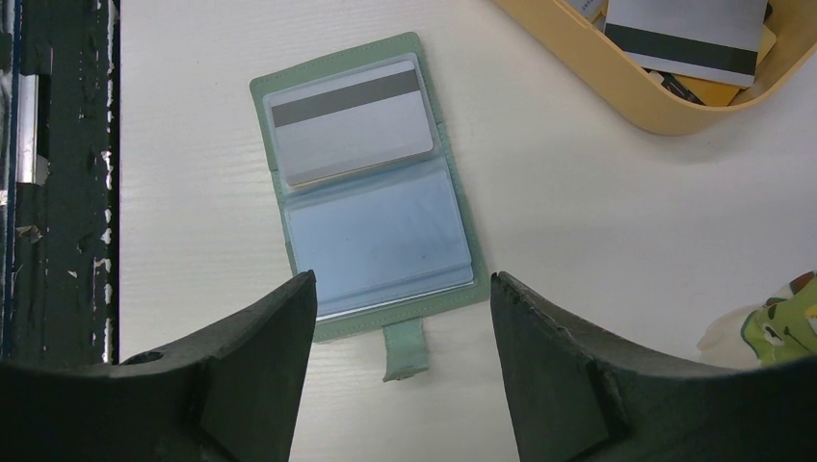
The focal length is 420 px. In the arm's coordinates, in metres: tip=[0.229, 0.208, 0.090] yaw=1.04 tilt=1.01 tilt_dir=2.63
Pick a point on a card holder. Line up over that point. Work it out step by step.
Card holder: pixel (373, 204)
Where the gripper would land: (408, 281)
Gap right in the picture ≈ -0.019 m
Gap up in the picture ≈ 0.043 m
Picture right, in the arm's axes = (cos(yaw), sin(yaw)) = (cos(1.04), sin(1.04)) = (0.506, 0.862)
Picture up, in the arm's axes = (-sin(yaw), cos(yaw)) = (-0.862, 0.506)
Move = gap right * picture right + gap up * picture up = -0.019 * (0.506, 0.862) + 0.043 * (-0.862, 0.506) = (-0.047, 0.005) m
Target = tip + move = (0.229, 0.208) + (-0.047, 0.005) = (0.182, 0.213) m
Distance to move = sqrt((-0.047)^2 + 0.005^2) = 0.047 m
Already lined up (within 0.02 m)? 0.047 >= 0.02, so no
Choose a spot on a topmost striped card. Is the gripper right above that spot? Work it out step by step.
Topmost striped card: pixel (688, 38)
Where the gripper would land: (408, 281)
Gap right in the picture ≈ 0.145 m
Gap up in the picture ≈ 0.126 m
Picture right, in the arm's axes = (cos(yaw), sin(yaw)) = (cos(1.04), sin(1.04)) = (0.506, 0.862)
Picture up, in the arm's axes = (-sin(yaw), cos(yaw)) = (-0.862, 0.506)
Move = gap right * picture right + gap up * picture up = 0.145 * (0.506, 0.862) + 0.126 * (-0.862, 0.506) = (-0.035, 0.189) m
Target = tip + move = (0.229, 0.208) + (-0.035, 0.189) = (0.194, 0.397) m
Distance to move = sqrt((-0.035)^2 + 0.189^2) = 0.192 m
Lined up (within 0.02 m)? 0.192 >= 0.02, so no
